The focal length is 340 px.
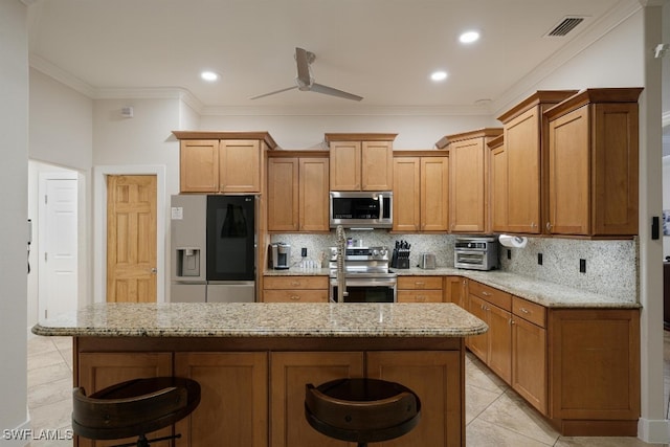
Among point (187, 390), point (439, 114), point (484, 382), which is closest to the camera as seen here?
point (187, 390)

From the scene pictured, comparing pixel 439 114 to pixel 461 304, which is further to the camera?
pixel 439 114

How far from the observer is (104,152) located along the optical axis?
395 centimetres

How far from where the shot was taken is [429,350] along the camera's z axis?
1.66 meters

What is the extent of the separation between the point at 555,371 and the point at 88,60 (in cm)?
477

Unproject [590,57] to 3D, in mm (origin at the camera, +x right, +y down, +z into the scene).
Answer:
(2107, -1370, 2799)

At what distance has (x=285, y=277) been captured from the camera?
390 centimetres

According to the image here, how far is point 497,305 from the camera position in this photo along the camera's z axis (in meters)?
3.06

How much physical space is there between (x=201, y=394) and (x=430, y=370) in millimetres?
1128

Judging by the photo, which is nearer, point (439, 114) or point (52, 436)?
point (52, 436)

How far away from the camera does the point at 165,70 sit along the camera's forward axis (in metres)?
3.47

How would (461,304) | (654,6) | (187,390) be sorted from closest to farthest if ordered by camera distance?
(187,390) < (654,6) < (461,304)

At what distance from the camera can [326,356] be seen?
1.64 metres

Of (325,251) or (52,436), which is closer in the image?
(52,436)

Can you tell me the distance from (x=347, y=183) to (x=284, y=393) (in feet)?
9.56

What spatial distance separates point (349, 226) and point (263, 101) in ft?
6.30

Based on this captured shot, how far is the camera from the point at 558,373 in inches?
92.7

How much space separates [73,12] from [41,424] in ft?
10.1

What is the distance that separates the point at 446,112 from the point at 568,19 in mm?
1963

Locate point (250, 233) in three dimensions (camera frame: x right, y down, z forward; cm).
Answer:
(-91, 11, 367)

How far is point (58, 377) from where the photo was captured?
328cm

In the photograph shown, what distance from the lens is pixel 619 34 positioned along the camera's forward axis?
2502 millimetres

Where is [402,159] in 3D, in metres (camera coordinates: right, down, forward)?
(0.86, -0.82, 4.35)
